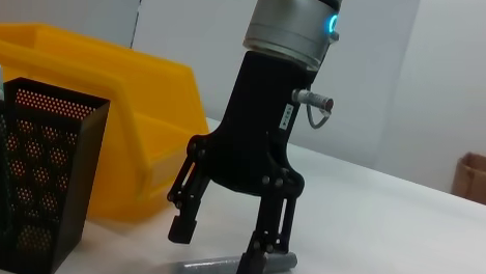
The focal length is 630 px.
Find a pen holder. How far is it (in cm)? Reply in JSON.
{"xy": [32, 144], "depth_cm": 40.2}
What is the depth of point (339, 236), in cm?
60.5
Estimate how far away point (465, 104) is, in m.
2.97
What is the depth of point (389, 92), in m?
0.91
